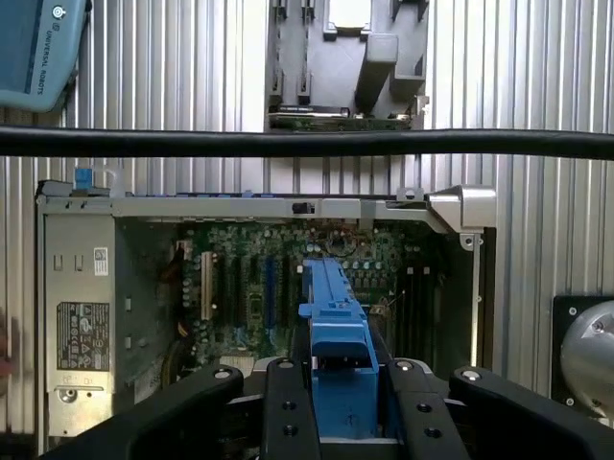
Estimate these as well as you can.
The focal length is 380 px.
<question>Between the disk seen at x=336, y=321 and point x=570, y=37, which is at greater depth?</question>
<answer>point x=570, y=37</answer>
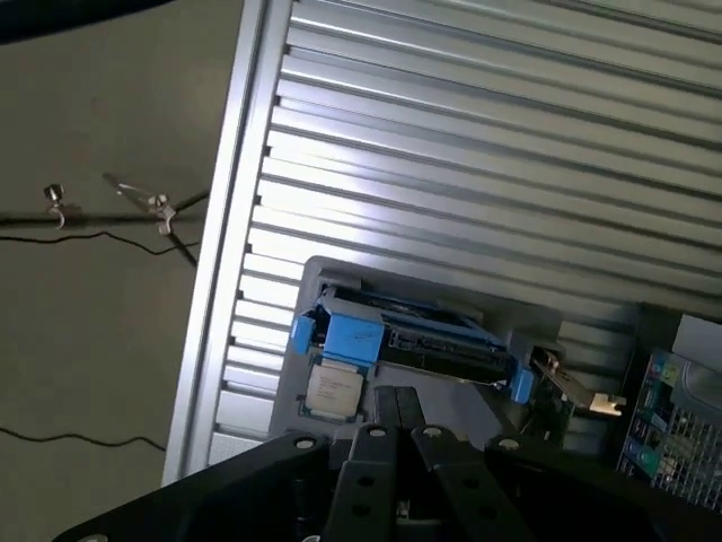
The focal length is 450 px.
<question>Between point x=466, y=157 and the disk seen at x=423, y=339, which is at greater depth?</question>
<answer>point x=466, y=157</answer>
